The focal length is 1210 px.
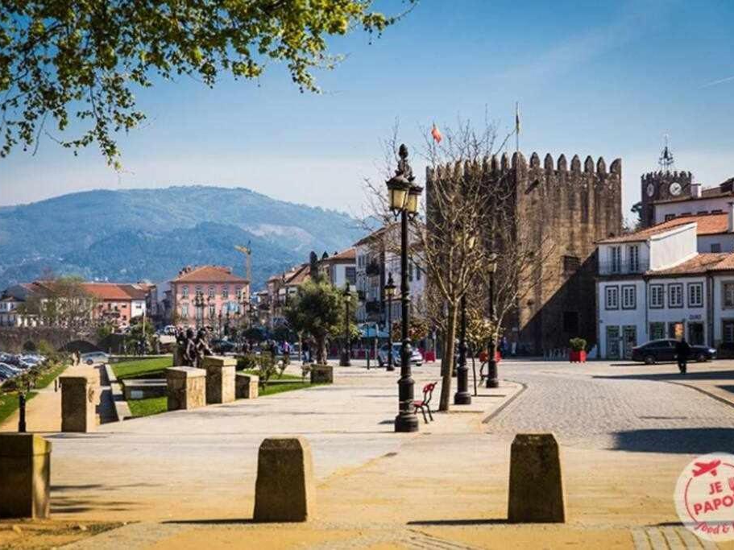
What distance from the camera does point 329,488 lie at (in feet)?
44.9

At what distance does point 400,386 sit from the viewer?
22.7m

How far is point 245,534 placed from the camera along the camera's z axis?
9996mm

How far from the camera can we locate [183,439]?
71.5 feet

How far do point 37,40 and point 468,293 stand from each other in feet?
107

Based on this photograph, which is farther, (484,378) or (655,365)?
(655,365)

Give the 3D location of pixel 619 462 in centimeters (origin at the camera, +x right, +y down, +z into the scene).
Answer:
(339, 251, 1620)

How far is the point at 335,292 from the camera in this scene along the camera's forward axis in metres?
74.9

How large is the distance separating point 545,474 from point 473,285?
5258cm

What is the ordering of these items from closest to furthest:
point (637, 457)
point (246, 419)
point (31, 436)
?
point (31, 436) → point (637, 457) → point (246, 419)

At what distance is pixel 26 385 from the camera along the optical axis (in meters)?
51.9

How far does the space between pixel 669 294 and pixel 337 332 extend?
2122 centimetres

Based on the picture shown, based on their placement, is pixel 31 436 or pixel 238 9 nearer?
pixel 31 436

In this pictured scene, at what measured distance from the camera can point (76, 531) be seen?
10366 millimetres

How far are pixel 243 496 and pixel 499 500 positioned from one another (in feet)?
9.36

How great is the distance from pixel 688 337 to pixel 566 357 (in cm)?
856

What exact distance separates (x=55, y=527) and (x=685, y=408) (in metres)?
19.7

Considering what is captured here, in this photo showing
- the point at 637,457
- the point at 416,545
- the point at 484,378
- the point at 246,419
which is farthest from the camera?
the point at 484,378

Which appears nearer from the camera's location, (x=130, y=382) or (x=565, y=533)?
(x=565, y=533)

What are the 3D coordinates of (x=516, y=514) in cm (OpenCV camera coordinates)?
(128, 205, 1036)

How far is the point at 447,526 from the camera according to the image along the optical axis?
10.3 metres

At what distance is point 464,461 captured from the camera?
16.8 meters

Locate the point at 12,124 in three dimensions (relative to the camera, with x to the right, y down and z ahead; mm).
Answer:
(-4484, -1906, 15273)
